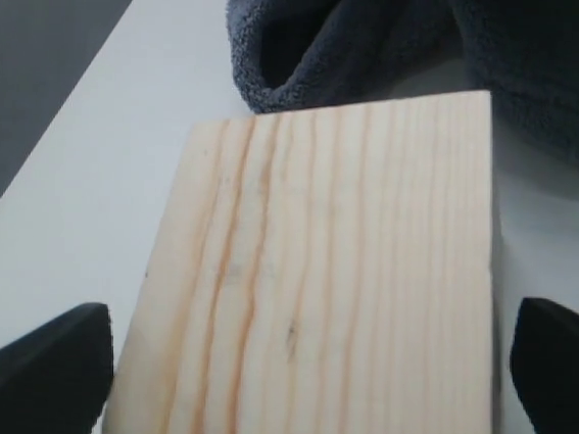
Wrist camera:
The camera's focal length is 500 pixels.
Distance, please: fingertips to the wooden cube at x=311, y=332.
Around 2.4 cm.
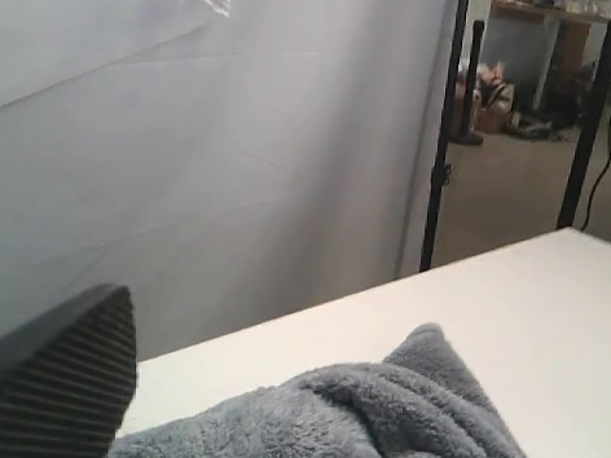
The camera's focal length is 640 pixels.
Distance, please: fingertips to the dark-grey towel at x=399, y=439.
Around 18.2 cm.
